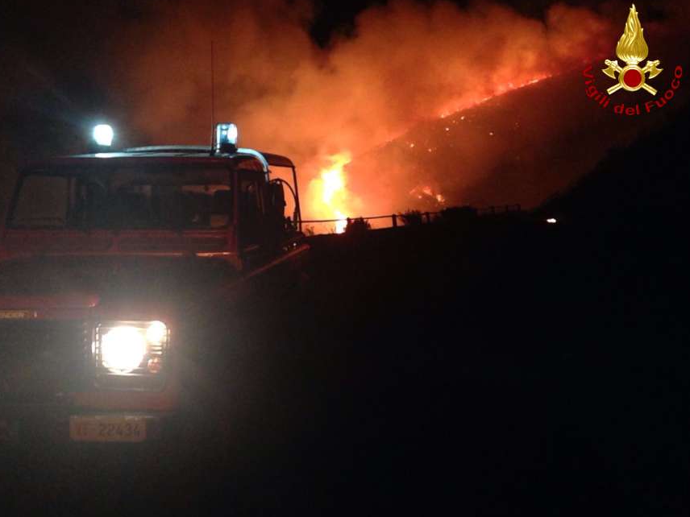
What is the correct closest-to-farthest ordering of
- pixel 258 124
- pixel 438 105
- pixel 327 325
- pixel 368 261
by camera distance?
pixel 327 325
pixel 368 261
pixel 258 124
pixel 438 105

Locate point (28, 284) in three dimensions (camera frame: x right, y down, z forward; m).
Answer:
(-1.71, 0.14, 4.47)

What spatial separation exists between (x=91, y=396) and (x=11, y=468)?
0.59 metres

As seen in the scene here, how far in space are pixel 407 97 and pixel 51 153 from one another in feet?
88.3

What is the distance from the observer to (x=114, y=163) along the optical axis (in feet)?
20.8

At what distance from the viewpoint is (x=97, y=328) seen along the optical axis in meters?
4.07

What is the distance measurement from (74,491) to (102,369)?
0.85 metres

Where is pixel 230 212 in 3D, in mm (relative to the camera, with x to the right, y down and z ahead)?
(-854, -345, 6140)

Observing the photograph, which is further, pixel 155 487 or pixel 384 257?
pixel 384 257

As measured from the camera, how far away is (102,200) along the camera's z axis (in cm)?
645

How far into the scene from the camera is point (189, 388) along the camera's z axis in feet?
13.2

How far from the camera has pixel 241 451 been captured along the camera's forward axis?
476 centimetres

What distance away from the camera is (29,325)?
4.09 metres

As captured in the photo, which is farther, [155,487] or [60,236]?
[60,236]

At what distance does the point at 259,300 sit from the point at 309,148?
105 ft

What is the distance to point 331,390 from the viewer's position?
6944 mm

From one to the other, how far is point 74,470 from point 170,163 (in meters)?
2.81

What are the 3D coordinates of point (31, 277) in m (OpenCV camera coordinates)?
(-1.79, 0.11, 4.72)

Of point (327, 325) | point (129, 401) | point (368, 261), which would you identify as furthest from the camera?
point (368, 261)

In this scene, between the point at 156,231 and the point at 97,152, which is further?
the point at 97,152

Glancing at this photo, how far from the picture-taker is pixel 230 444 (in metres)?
4.53

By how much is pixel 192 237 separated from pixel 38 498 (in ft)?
7.43

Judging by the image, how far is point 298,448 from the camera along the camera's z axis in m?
5.27
